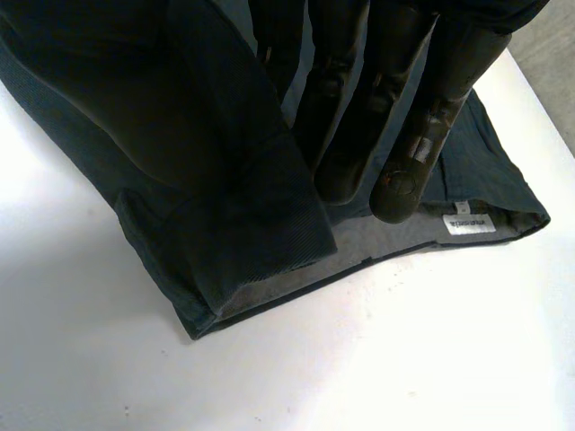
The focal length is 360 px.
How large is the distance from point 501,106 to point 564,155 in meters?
0.18

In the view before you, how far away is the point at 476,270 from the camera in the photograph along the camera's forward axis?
0.911 ft

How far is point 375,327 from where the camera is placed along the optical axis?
19.8 centimetres

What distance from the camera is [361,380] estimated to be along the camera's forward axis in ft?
0.59

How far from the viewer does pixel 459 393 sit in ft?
0.70

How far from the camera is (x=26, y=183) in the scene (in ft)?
0.44

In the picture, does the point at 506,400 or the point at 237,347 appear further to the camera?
the point at 506,400

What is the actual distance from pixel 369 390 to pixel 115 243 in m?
0.14

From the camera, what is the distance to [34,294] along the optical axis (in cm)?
12.1

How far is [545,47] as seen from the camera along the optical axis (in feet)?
1.96

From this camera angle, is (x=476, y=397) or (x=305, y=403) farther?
(x=476, y=397)

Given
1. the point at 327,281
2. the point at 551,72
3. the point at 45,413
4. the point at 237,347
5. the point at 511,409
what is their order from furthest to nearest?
the point at 551,72 > the point at 511,409 > the point at 327,281 > the point at 237,347 > the point at 45,413

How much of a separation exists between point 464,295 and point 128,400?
0.23 metres

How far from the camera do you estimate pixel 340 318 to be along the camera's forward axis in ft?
0.62

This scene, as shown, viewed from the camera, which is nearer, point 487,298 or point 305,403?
point 305,403

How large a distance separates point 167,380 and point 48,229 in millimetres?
72

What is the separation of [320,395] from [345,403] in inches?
0.60

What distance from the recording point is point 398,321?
21.0cm

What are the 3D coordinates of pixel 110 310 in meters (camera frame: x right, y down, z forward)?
(-0.065, 0.036, 0.131)

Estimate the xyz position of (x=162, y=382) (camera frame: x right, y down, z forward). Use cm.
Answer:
(-4.5, 6.3, 13.1)

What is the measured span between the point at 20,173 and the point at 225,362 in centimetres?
10.9

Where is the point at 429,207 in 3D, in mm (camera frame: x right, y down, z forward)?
(113, -4, 274)

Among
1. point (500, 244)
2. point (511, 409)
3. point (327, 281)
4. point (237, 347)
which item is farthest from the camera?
point (500, 244)
